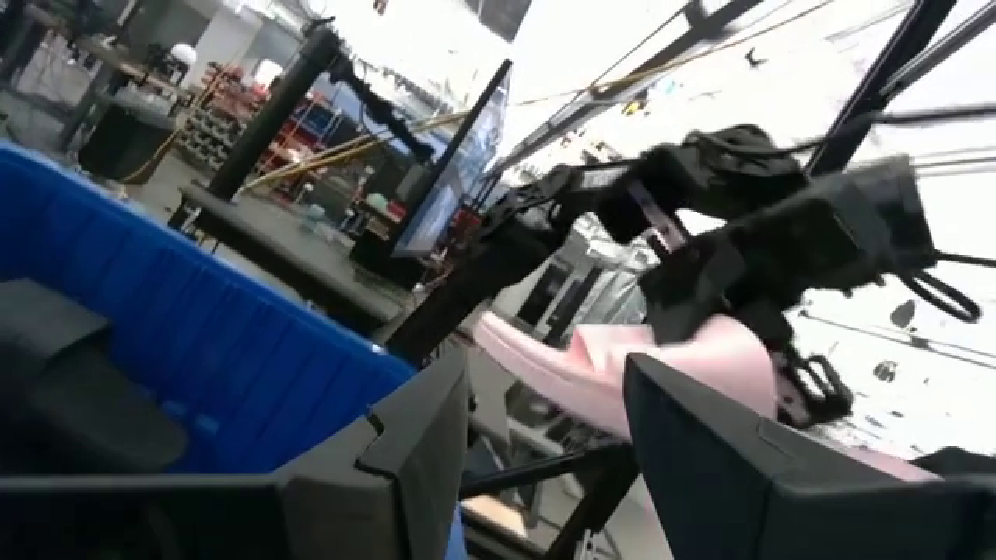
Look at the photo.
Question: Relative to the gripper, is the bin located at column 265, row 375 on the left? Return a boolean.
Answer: True

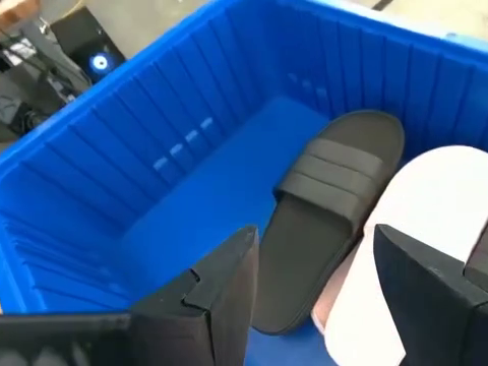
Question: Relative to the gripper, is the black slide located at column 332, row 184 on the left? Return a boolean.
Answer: False

